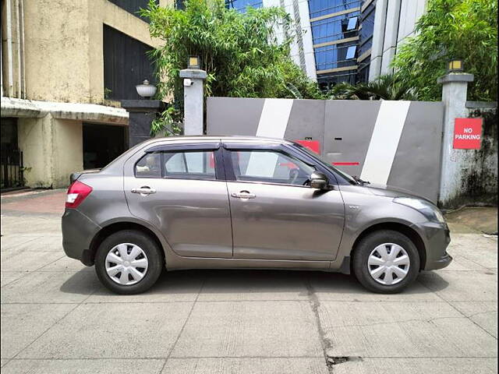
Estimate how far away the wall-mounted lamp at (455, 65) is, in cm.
856.2
